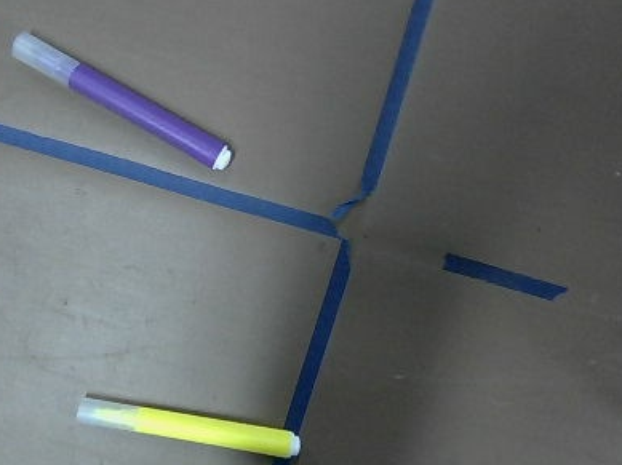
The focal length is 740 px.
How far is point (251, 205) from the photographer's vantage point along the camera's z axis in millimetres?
429

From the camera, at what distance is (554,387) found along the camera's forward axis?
17.68 inches

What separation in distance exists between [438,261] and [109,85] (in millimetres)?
213

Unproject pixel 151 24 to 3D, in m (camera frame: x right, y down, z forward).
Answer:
(-0.090, -0.117, 0.416)

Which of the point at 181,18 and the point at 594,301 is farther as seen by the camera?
the point at 594,301

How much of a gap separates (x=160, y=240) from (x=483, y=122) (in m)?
0.198

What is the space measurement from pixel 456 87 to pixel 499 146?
0.138ft

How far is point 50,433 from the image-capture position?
43.6 centimetres

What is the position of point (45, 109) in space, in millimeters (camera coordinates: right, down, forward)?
(-152, -71, 418)

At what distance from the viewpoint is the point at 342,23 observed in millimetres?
422

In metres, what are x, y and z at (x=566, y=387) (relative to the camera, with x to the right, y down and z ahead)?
(0.153, 0.093, 0.450)

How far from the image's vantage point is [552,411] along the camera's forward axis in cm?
45.1

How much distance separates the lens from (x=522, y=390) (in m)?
0.448

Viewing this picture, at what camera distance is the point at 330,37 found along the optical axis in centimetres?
42.2

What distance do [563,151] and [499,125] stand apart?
4.0 cm

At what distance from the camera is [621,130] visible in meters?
0.436

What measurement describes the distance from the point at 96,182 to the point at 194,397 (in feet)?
0.458

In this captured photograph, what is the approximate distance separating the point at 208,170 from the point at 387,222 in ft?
0.355

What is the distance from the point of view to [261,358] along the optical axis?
1.438ft
